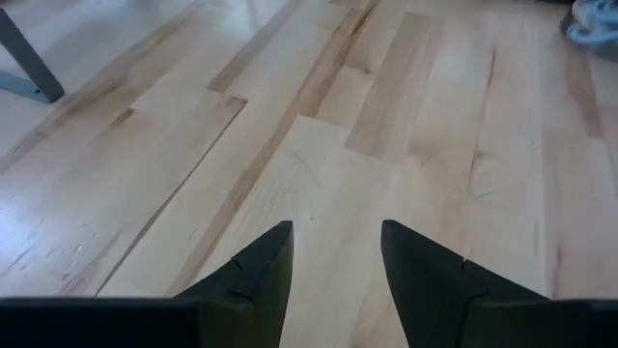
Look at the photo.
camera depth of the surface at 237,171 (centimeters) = 21.2
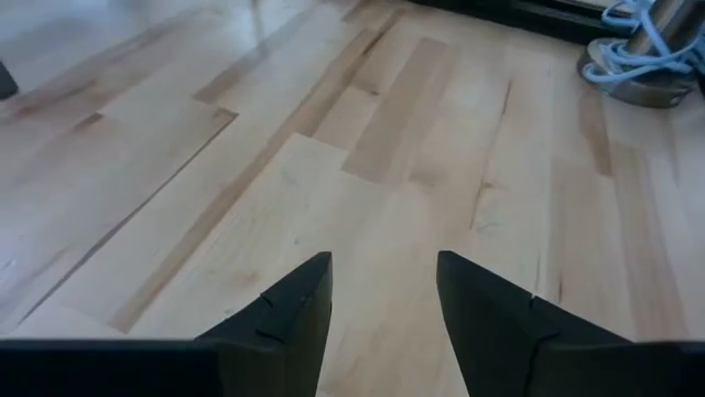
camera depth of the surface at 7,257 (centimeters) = 17.2
